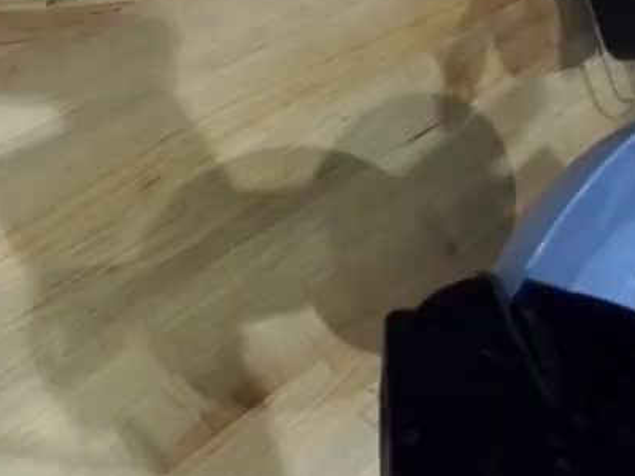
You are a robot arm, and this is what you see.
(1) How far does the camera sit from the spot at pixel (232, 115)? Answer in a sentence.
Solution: The spot at pixel (232, 115) appears at a camera distance of 330mm.
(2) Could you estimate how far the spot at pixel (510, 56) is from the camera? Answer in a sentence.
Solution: Along the camera's viewing axis, the spot at pixel (510, 56) is 407mm out.
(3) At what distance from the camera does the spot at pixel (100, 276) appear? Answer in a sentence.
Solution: The distance between the camera and the spot at pixel (100, 276) comes out to 312mm.
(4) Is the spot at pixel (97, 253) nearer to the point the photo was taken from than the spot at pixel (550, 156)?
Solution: Yes.
